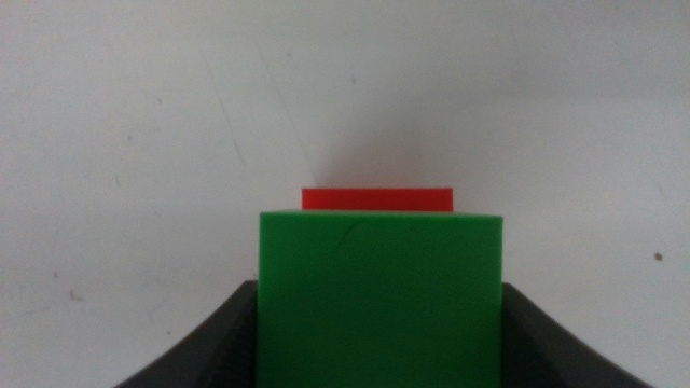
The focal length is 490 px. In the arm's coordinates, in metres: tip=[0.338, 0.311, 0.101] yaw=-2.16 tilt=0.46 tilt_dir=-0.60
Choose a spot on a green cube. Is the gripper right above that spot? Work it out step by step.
Green cube: pixel (380, 296)
Going straight down, the gripper lands at: (372, 322)
Gap right in the image ≈ 0.000 m
Gap up in the image ≈ 0.007 m
Image right, in the arm's axes = (cos(yaw), sin(yaw)) = (cos(-2.16), sin(-2.16)) = (-0.556, -0.831)
Image up, in the arm's axes = (-sin(yaw), cos(yaw)) = (0.831, -0.556)
Move = gap right · image right + gap up · image up = 0.000 · (-0.556, -0.831) + 0.007 · (0.831, -0.556) = (0.006, -0.004) m
Goal = tip + move = (0.338, 0.311) + (0.006, -0.004) = (0.344, 0.307) m
Length of the move = √(0.006² + (-0.004)²) = 0.007 m
Lined up (within 0.02 m)? 0.007 < 0.02, so yes
